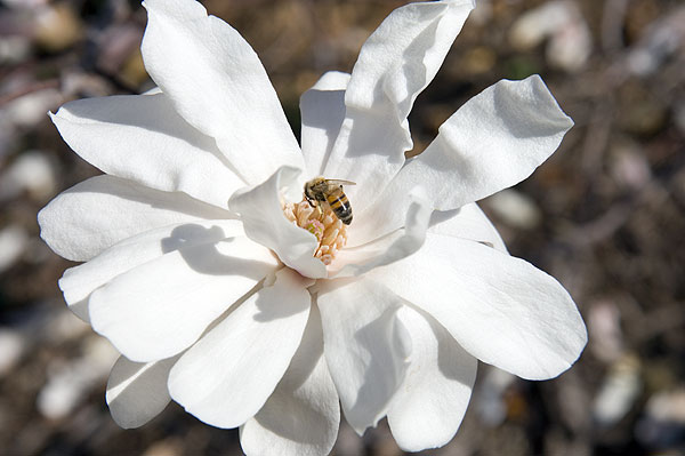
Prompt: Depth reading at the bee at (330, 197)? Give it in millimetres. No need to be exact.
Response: 215 mm

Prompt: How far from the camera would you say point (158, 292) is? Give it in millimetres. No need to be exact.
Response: 198 mm

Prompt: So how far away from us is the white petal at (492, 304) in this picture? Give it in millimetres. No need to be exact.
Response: 207 mm

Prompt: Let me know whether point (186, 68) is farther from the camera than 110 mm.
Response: yep

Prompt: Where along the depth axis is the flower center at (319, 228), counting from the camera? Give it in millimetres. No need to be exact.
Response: 230 mm

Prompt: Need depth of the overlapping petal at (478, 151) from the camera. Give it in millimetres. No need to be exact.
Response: 209 mm

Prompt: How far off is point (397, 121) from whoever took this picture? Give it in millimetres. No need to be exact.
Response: 217 mm

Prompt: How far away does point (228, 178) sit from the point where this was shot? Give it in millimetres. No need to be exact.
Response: 221 mm

